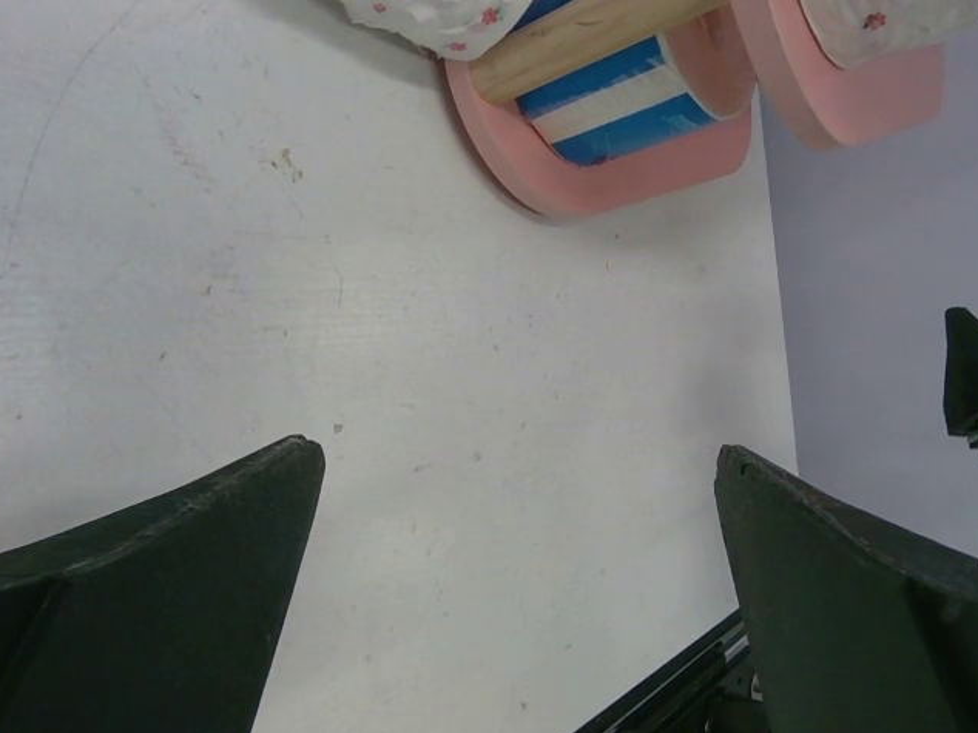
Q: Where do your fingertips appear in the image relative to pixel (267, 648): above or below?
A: Above
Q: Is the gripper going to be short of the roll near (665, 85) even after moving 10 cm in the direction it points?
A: Yes
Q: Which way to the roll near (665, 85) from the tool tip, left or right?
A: Right
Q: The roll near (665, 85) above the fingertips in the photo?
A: Yes
